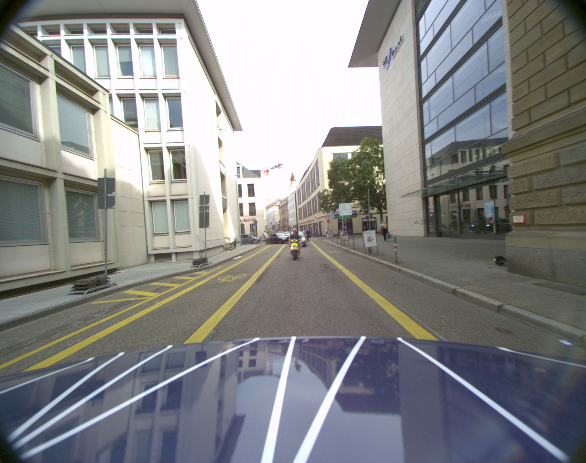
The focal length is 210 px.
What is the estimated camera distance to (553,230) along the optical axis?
4361 millimetres

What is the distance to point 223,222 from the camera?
18.3 meters

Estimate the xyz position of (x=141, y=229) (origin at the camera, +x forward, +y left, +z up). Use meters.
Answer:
(12.16, 9.03, 0.24)

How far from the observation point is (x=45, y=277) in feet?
23.8

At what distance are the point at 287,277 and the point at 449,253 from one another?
7.33m

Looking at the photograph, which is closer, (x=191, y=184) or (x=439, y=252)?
(x=439, y=252)

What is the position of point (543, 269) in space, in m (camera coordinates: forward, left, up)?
(4.48, -5.44, -0.78)

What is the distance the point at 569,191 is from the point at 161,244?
16.2 meters

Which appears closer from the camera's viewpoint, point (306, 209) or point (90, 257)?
point (90, 257)

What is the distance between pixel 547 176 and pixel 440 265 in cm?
363

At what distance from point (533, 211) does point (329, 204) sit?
28870 mm

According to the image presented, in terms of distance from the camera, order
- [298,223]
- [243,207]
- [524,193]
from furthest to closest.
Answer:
[298,223], [243,207], [524,193]

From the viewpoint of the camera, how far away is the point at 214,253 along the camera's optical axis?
15.6 metres

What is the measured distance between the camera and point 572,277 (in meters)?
4.03

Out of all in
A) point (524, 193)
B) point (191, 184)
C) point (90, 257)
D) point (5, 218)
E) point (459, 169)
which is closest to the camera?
point (524, 193)

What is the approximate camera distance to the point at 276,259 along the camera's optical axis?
1253cm

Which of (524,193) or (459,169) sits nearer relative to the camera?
(524,193)

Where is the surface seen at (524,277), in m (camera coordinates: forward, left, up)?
(4.86, -5.45, -1.03)

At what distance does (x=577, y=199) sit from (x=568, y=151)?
96 cm

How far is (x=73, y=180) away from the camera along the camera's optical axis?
8178 mm

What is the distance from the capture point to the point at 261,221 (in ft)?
132

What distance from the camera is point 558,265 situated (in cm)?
421

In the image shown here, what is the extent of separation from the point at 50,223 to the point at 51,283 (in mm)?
2178
